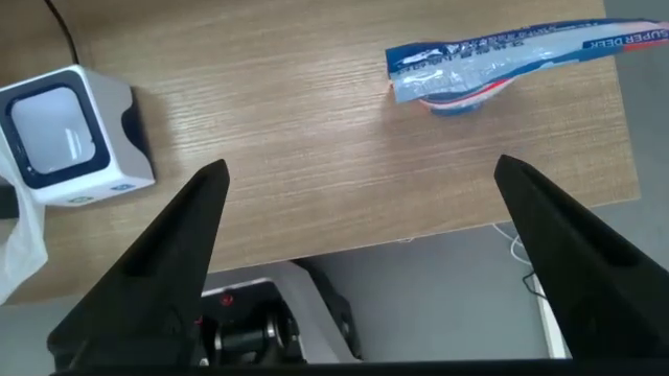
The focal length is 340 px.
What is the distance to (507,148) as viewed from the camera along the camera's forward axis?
35.0 cm

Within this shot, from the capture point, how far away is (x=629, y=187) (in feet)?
1.13

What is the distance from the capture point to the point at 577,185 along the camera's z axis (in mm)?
348
